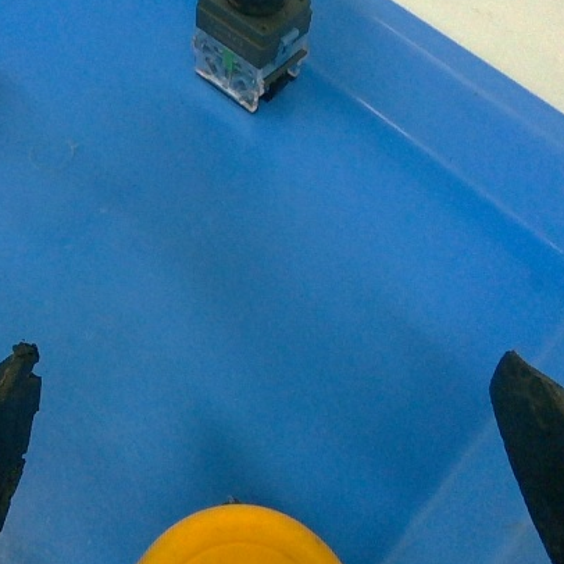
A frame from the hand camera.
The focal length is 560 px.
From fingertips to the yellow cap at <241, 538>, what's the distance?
2.8 centimetres

